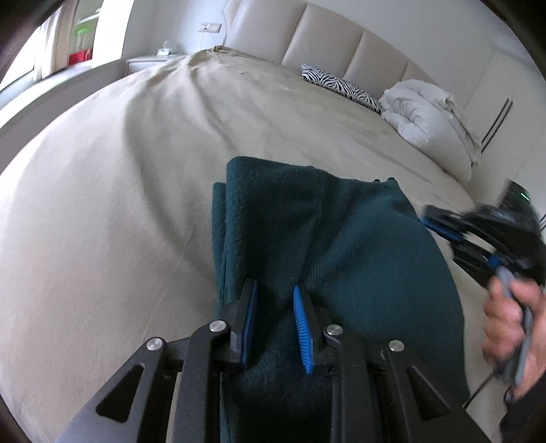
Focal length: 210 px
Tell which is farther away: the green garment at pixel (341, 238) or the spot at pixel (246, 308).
the green garment at pixel (341, 238)

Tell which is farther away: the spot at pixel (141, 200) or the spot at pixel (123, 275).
the spot at pixel (141, 200)

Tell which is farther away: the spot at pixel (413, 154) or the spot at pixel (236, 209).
the spot at pixel (413, 154)

